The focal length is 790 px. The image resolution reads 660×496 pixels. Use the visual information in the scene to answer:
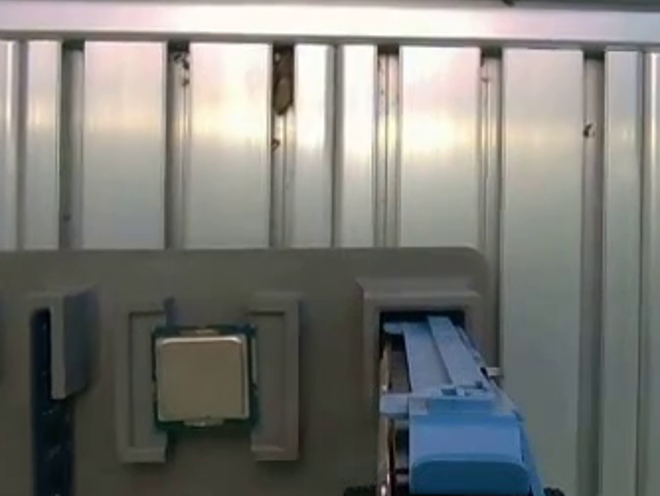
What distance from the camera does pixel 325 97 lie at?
30.0cm

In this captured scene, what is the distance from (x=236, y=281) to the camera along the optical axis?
0.294m

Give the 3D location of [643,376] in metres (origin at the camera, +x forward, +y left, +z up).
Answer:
(0.297, -0.122, -0.050)

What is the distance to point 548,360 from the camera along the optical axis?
29.8 centimetres

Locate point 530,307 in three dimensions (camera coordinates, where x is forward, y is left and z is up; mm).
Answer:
(298, -78, -23)

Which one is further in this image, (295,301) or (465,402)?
(295,301)

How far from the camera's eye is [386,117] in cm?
30.1

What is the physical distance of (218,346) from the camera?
0.284 meters

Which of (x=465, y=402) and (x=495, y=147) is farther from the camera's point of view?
(x=495, y=147)

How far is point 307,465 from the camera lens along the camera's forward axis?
0.295 meters

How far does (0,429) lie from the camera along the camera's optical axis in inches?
11.89

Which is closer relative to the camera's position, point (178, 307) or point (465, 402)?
point (465, 402)

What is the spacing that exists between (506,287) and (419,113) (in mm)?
75

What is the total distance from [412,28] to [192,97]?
0.088m

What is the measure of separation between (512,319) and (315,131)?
0.343 feet

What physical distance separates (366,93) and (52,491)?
18.4 centimetres

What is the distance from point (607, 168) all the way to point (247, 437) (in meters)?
0.171

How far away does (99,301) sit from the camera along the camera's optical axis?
0.296 metres

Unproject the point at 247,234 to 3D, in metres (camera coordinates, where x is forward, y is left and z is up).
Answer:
(0.301, 0.030, 0.005)

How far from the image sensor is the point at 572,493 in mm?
300
